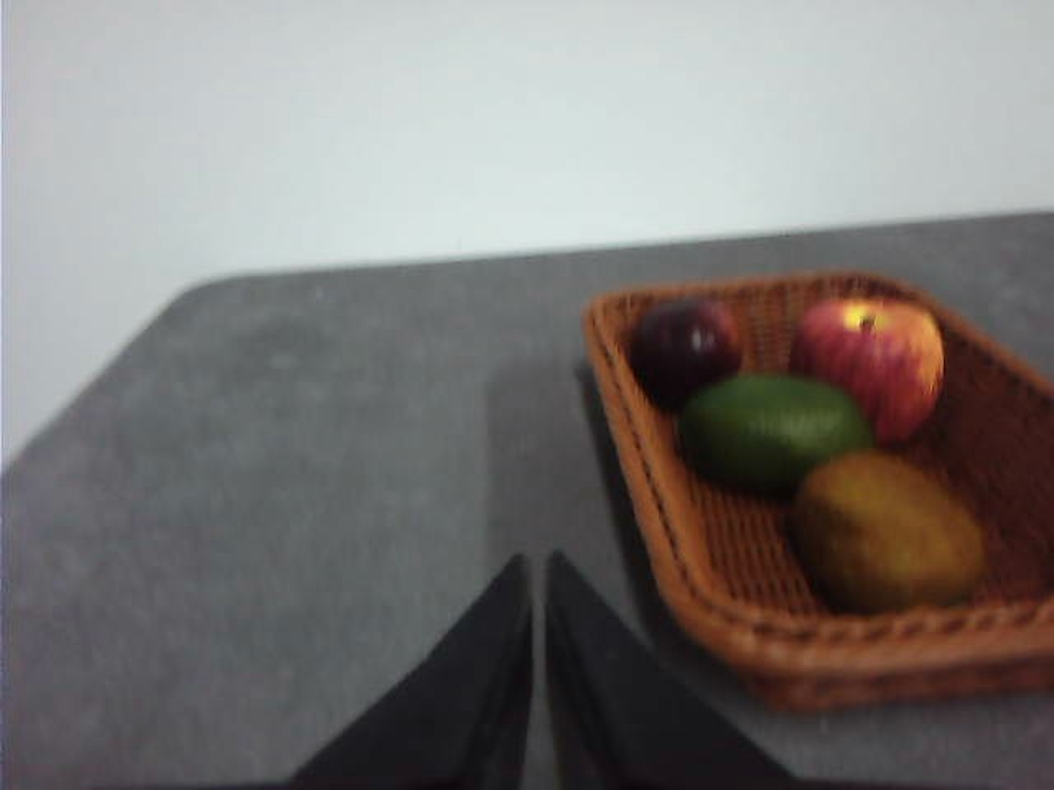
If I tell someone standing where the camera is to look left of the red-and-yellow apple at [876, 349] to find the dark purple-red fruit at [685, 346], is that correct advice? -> yes
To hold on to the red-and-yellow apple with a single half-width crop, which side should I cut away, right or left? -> left
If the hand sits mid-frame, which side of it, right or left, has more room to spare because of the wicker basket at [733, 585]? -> left
